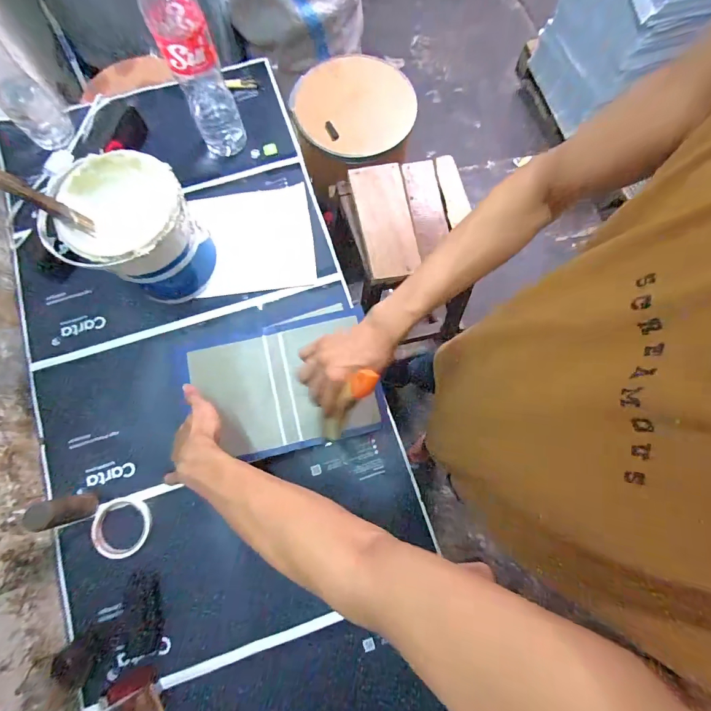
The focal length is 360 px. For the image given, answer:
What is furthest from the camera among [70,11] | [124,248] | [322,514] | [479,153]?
[479,153]

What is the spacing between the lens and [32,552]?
61.1 cm

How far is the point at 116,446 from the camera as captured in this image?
67.5 cm

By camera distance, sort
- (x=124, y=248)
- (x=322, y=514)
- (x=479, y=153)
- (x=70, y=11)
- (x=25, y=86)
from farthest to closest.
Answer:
1. (x=479, y=153)
2. (x=70, y=11)
3. (x=25, y=86)
4. (x=124, y=248)
5. (x=322, y=514)

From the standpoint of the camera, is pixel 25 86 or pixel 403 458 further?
pixel 25 86

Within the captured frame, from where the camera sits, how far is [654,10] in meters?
1.244

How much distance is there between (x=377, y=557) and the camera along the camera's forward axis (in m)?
0.273

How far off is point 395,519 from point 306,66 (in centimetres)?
176.3

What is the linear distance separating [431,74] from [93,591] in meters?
2.572

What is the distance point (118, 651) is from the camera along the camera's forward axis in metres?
0.605

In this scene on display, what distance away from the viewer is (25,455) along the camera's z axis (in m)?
0.652

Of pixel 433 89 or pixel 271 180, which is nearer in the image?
pixel 271 180

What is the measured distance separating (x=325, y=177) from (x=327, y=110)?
205 millimetres

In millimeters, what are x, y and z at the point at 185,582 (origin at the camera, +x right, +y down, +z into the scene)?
(-302, 403, 638)

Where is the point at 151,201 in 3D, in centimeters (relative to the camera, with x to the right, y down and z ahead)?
(-33.0, -24.9, 58.2)

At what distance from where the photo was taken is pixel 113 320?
0.717m

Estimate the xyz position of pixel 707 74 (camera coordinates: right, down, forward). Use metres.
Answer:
(0.226, -0.181, 0.231)

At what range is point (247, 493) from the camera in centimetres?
34.8

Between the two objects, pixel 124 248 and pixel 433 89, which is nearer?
pixel 124 248

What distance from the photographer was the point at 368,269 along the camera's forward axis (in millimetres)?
924

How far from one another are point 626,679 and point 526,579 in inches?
14.90

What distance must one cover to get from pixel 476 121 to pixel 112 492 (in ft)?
7.585

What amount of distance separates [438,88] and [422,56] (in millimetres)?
243
